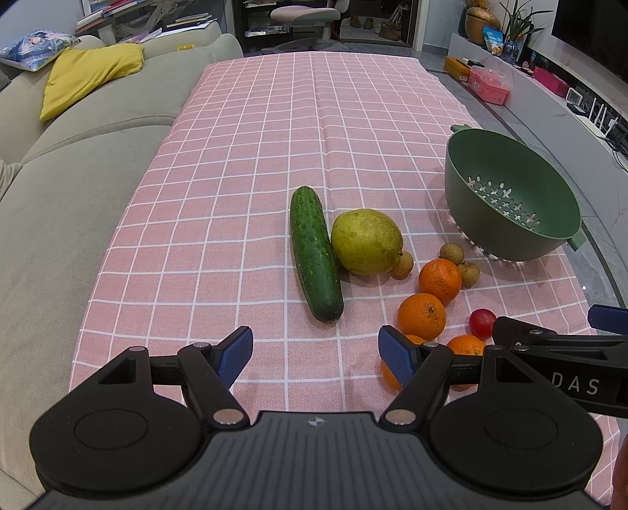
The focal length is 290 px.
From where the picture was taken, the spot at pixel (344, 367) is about 0.241 m away.
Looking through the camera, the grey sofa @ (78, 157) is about 0.454 m away.
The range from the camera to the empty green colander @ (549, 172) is 0.300 m.
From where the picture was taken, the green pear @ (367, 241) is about 0.246 m away.
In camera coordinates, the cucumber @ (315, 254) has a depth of 0.264 m.
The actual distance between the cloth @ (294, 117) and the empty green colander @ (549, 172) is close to 0.427 m.
